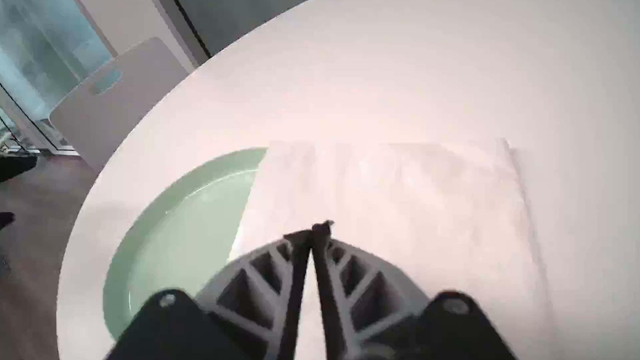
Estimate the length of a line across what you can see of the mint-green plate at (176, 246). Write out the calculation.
True size ≈ 18.1 cm
Opposite edges: (104, 318), (261, 158)
Size in pixels = √((261 - 104)² + (318 - 158)²) = 224 px
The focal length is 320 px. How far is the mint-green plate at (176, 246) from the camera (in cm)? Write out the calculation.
Depth = focal length × true size / size in pixels = 320 × 18.1 / 224 = 25.9 cm
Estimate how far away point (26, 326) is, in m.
1.498
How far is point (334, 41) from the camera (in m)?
0.509
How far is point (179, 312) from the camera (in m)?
0.072
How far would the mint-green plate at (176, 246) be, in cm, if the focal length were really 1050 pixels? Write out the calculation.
Depth = focal length × true size / size in pixels = 1050 × 18.1 / 224 = 84.8 cm
